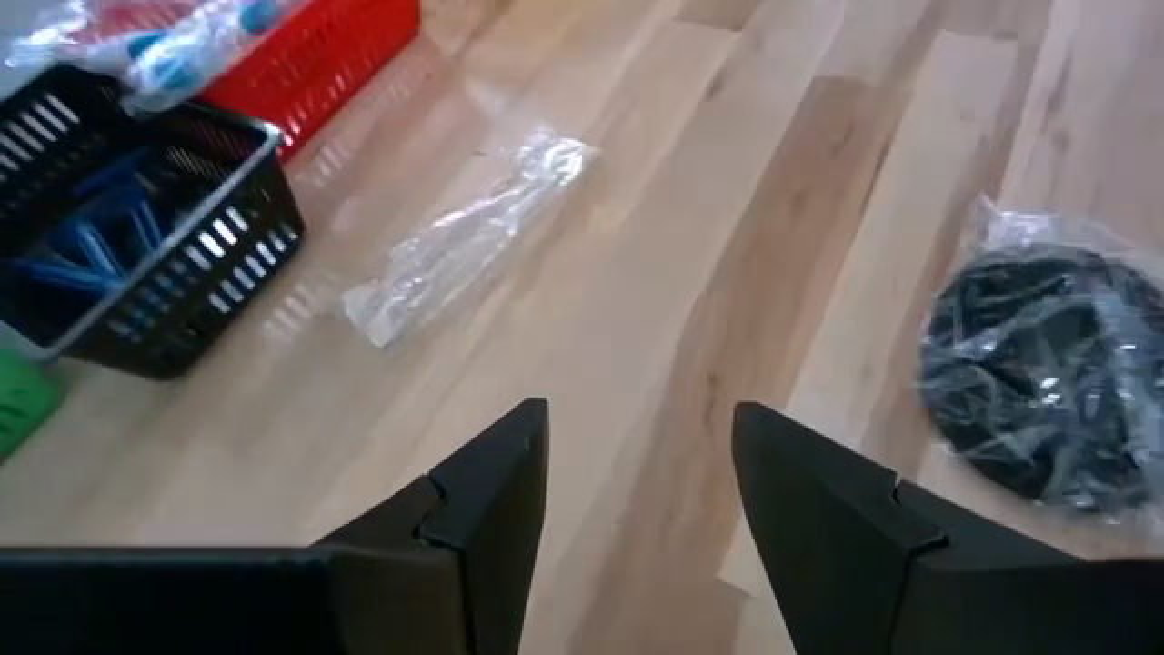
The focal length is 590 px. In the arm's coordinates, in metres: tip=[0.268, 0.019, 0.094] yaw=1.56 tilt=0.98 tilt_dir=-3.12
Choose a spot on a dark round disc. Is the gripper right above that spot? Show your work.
Dark round disc: pixel (1046, 372)
Going straight down, the gripper lands at: (634, 564)
Offset right in the image: about 0.125 m
Offset up in the image: about 0.043 m
Image right, in the arm's axes = (cos(yaw), sin(yaw)) = (cos(1.56), sin(1.56)) = (0.011, 1.000)
Image up, in the arm's axes = (-sin(yaw), cos(yaw)) = (-1.000, 0.011)
Move = offset right * image right + offset up * image up = 0.125 * (0.011, 1.000) + 0.043 * (-1.000, 0.011) = (-0.042, 0.125) m
Goal = tip + move = (0.268, 0.019) + (-0.042, 0.125) = (0.226, 0.144) m
Distance to move = sqrt((-0.042)^2 + 0.125^2) = 0.132 m
Lined up (within 0.02 m)? 0.132 >= 0.02, so no
